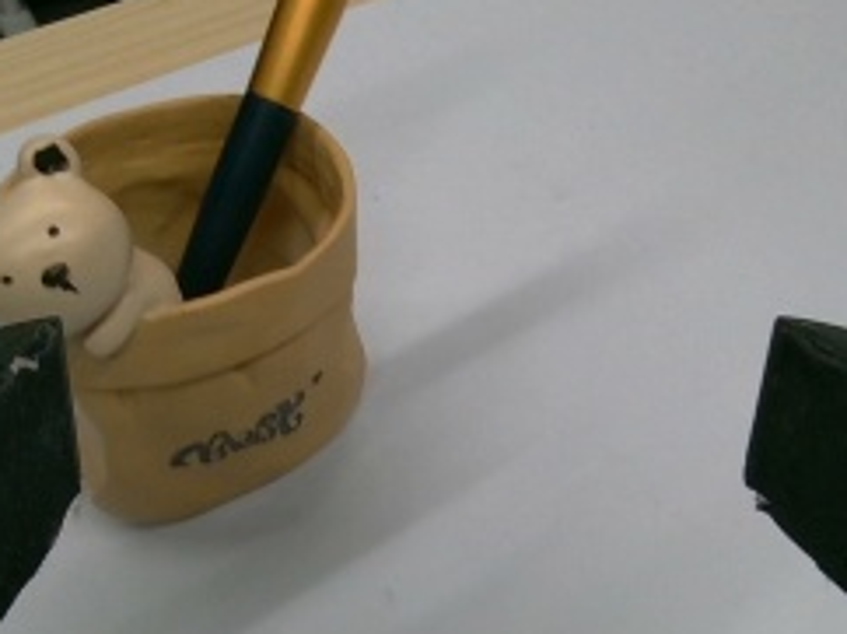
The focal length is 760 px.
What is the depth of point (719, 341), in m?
0.23
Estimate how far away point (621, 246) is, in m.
0.25
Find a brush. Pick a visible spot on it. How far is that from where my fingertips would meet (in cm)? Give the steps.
Where the fingertips would meet: at (428, 364), depth ≈ 11.2 cm
Brush: at (274, 103), depth ≈ 16.5 cm
Ahead = object depth - fingertip depth = 16.5 - 11.2 = 5.3 cm
Right of the fingertips ≈ -2.9 cm
Down from the fingertips ≈ -5.6 cm
Distance = sqrt(ahead^2 + right^2 + down^2) = sqrt(5.3^2 + (-2.9)^2 + (-5.6)^2) = 8.2 cm
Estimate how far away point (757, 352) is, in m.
0.22
